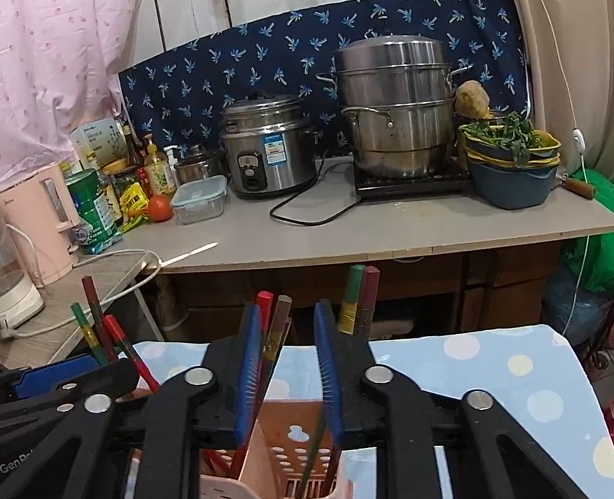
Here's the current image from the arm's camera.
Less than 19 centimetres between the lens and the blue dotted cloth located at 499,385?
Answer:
no
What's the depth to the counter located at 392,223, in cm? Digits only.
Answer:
65.2
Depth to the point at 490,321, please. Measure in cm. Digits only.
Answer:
76.9
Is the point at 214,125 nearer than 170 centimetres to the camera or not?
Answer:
yes
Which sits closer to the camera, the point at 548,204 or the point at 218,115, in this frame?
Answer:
point at 548,204
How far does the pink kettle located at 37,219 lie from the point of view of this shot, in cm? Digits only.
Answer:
54.1
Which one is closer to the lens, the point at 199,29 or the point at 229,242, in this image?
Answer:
point at 229,242
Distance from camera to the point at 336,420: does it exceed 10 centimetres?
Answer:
no
